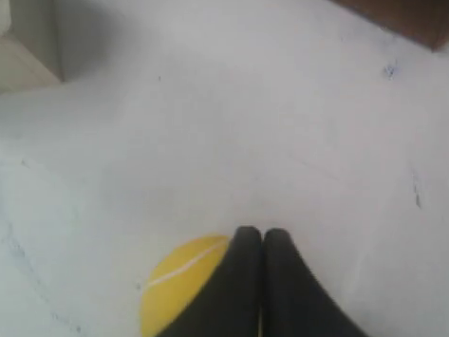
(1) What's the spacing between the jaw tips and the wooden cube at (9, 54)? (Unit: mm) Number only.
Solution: 135
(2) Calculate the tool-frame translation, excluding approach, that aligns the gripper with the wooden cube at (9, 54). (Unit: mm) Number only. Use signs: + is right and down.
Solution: (-97, -38)
